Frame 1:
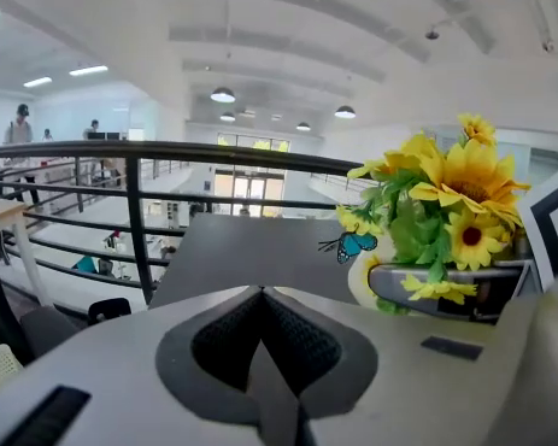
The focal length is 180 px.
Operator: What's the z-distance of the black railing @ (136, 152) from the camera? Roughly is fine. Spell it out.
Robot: Fifty-nine centimetres
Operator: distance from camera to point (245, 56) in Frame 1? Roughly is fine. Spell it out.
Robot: Three hundred forty-four centimetres
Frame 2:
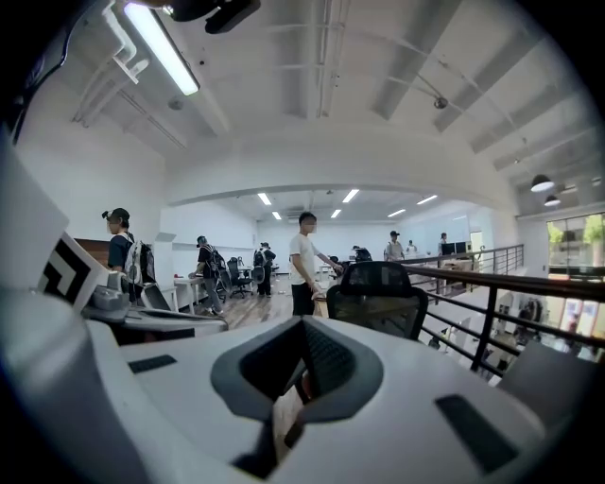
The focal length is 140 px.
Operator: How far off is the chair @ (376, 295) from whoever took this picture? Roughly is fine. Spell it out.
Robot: Sixty-seven centimetres
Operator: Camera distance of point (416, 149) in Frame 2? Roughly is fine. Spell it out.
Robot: Two hundred one centimetres
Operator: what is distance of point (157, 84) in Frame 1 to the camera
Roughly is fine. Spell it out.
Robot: Two hundred ninety-four centimetres
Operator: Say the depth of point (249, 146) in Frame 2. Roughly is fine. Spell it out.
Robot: One hundred ninety-four centimetres
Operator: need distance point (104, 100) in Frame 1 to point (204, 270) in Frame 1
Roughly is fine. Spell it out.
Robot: Six hundred three centimetres
